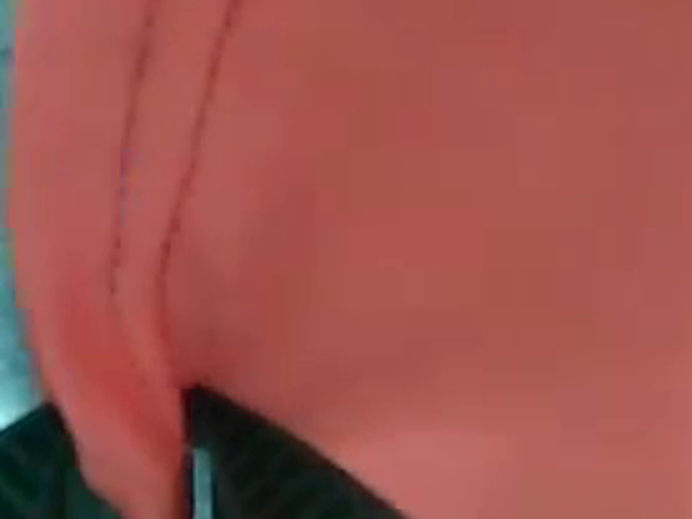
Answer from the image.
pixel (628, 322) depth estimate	114 millimetres
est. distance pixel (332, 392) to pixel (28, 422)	30 millimetres
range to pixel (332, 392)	114 millimetres
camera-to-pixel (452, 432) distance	117 millimetres
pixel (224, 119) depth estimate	100 millimetres
